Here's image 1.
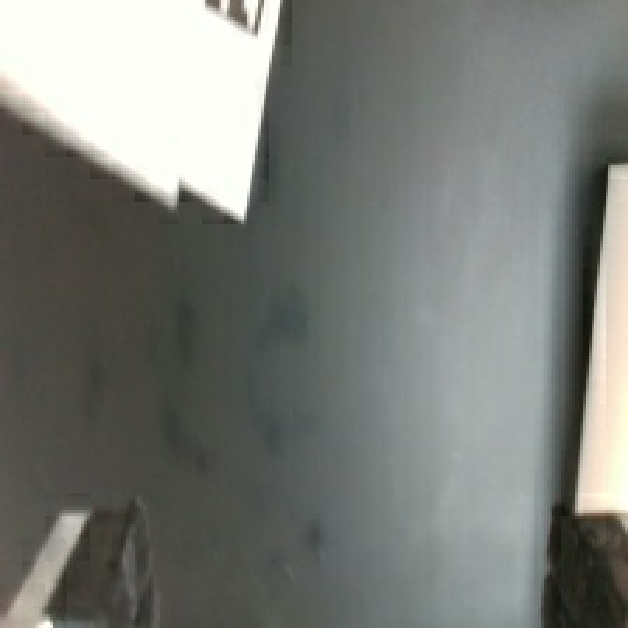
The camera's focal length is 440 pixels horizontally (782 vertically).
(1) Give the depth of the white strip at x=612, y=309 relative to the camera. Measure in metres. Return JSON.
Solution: {"value_m": 0.173}
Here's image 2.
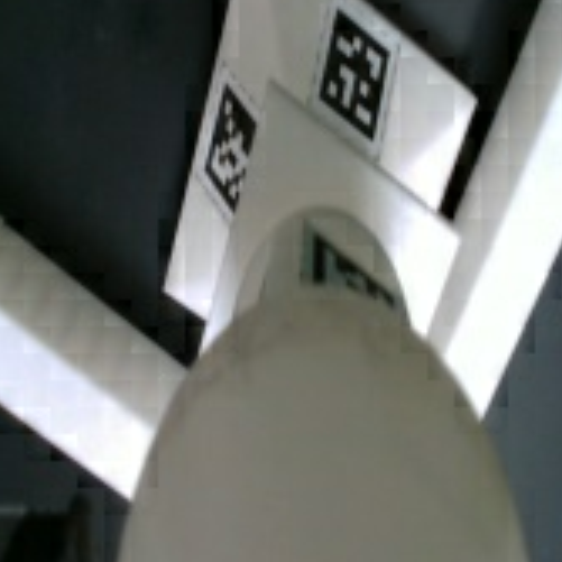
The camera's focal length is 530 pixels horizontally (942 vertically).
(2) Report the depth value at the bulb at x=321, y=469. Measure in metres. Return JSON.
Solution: {"value_m": 0.062}
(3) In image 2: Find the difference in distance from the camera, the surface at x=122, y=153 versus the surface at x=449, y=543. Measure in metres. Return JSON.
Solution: {"value_m": 0.140}
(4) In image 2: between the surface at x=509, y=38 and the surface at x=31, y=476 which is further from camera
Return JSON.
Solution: {"value": "surface at x=31, y=476"}
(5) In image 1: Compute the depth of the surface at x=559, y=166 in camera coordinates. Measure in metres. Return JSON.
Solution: {"value_m": 0.170}
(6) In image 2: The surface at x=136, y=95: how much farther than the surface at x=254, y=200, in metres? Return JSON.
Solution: {"value_m": 0.057}
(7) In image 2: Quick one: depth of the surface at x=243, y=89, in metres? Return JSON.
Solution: {"value_m": 0.185}
